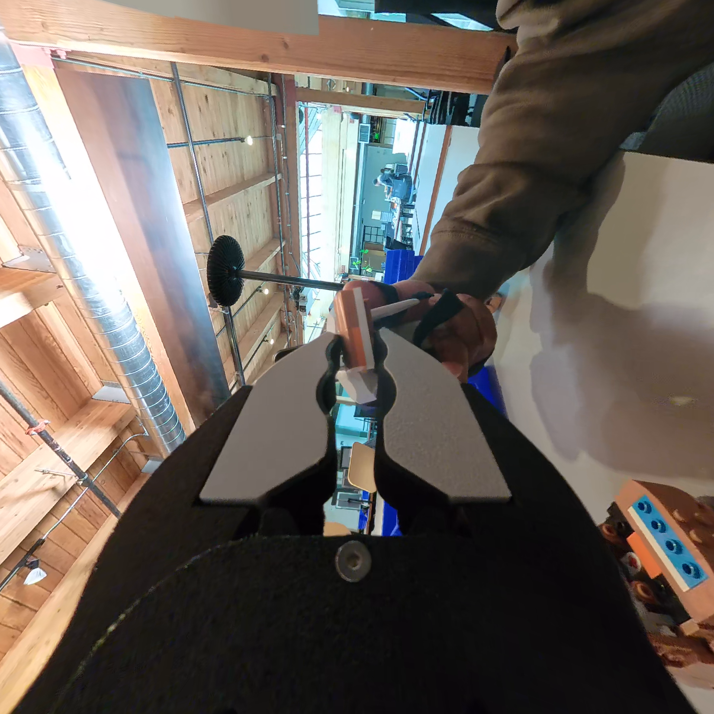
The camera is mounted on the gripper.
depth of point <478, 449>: 7cm
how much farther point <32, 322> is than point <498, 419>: 210cm
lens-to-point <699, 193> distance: 16cm
